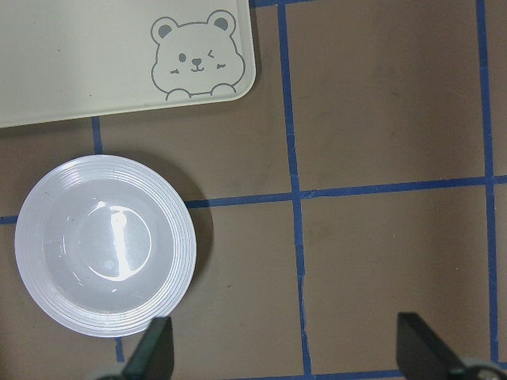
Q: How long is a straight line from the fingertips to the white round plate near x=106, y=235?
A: Distance is 37.6 cm.
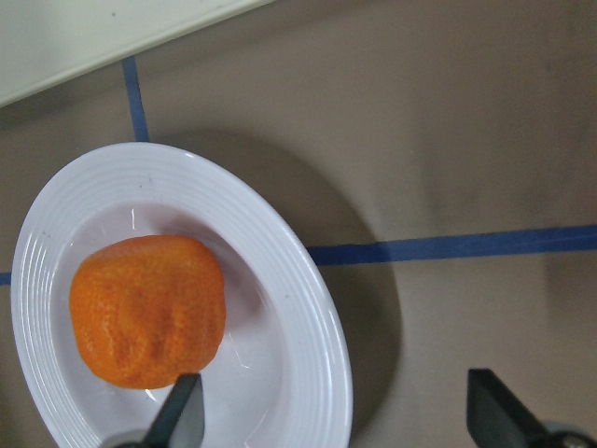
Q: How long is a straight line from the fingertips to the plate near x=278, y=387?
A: Distance is 7.3 cm.
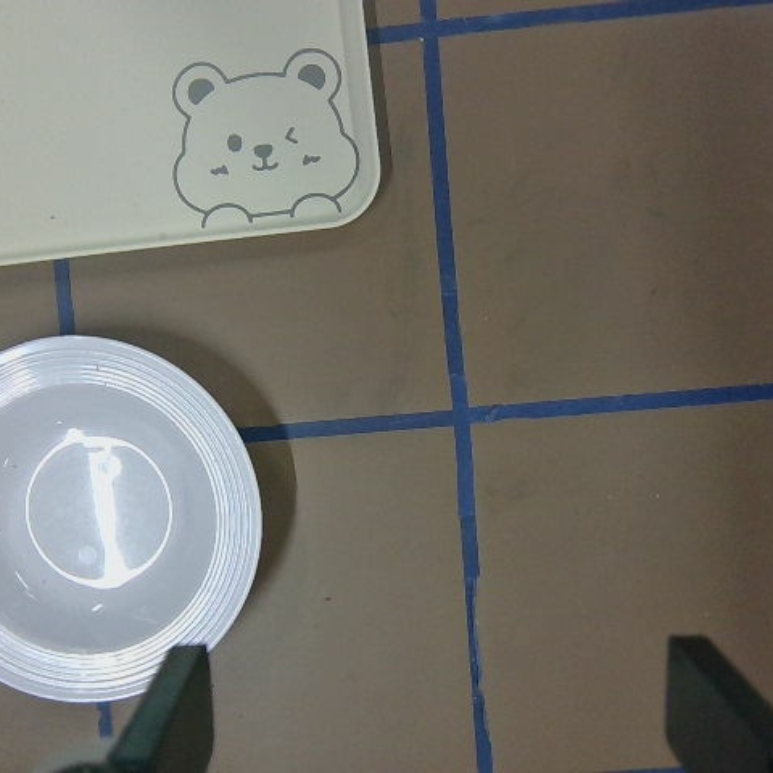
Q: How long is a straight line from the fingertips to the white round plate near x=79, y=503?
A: Distance is 38.3 cm.
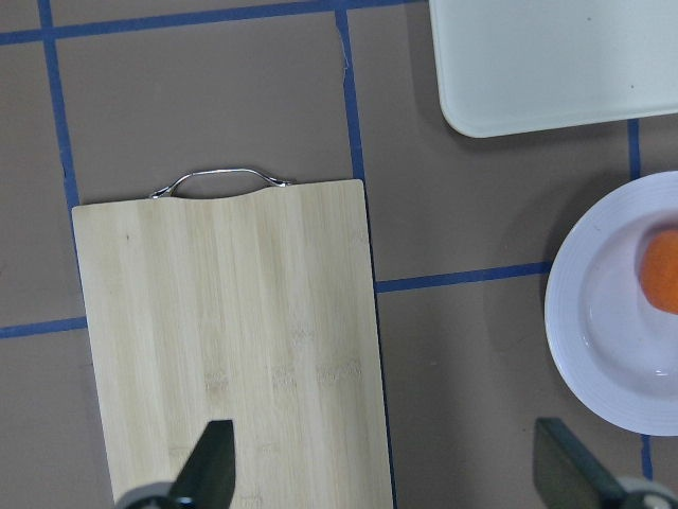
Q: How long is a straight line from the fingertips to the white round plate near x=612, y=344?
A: Distance is 35.1 cm.
